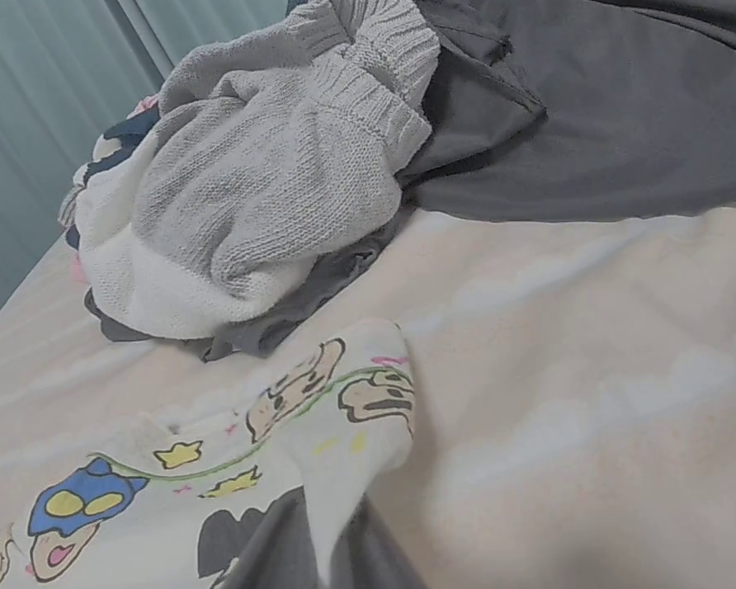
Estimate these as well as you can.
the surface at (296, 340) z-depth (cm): 21
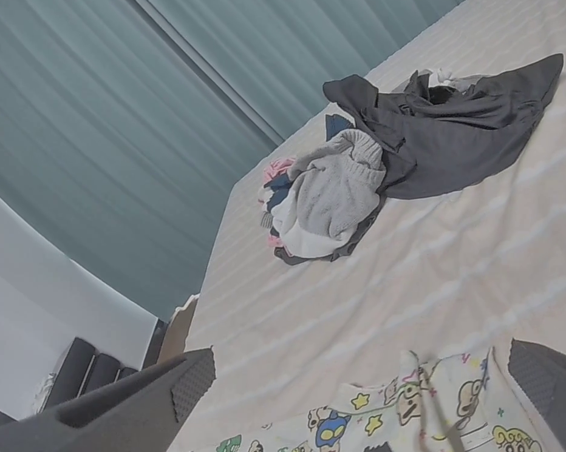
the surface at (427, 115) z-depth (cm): 47
